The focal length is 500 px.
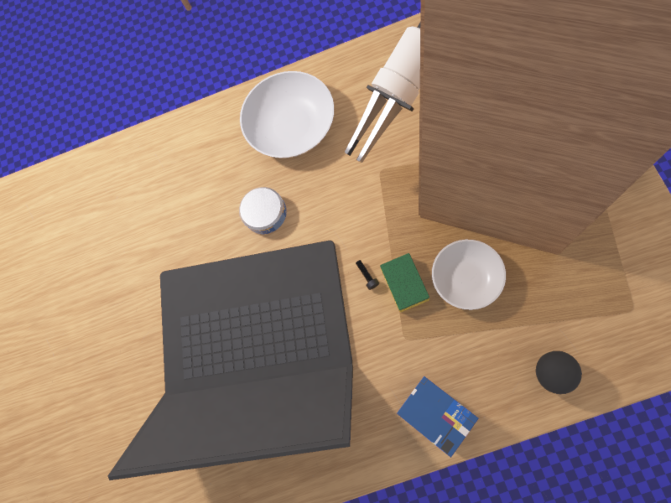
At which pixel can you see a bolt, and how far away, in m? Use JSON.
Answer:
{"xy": [367, 276], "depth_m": 0.884}

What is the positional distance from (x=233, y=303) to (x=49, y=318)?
37.6 centimetres

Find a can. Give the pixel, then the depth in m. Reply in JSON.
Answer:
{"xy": [262, 210], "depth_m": 0.929}

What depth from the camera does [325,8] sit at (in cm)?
220.9

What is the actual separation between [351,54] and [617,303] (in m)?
0.68

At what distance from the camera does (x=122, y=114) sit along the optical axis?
2.23m

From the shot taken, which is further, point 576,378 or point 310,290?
point 310,290

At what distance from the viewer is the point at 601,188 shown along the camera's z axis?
1.953 ft

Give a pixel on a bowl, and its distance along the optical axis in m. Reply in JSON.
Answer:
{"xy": [469, 274], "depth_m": 0.869}

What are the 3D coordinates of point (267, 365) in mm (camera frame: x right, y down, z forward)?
(-119, 197, 874)

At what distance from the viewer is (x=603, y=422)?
1614 millimetres

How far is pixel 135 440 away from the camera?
763mm

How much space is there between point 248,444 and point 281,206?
0.42m

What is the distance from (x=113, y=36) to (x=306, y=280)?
204.5 cm

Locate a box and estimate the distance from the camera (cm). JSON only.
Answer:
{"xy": [437, 416], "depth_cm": 66.3}

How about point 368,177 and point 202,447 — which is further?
point 368,177

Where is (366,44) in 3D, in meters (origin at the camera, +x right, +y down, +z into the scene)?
(0.063, -0.423, 1.030)

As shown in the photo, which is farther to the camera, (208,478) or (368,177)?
(368,177)

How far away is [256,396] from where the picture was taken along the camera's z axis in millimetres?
812

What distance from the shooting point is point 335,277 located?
898mm

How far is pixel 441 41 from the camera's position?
0.45 m
